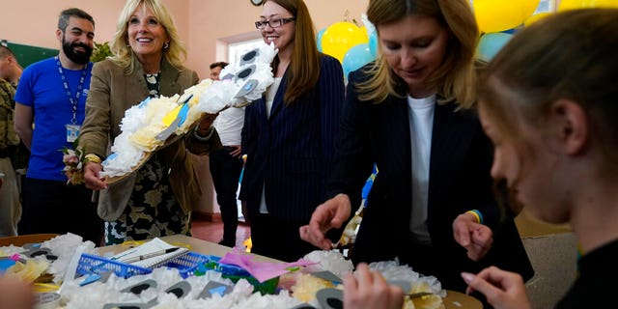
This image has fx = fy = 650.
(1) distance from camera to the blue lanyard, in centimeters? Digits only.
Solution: 291
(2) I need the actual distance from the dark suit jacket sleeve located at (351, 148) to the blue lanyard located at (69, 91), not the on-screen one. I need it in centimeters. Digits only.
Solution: 164
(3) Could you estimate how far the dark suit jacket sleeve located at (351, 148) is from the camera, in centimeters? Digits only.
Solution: 182
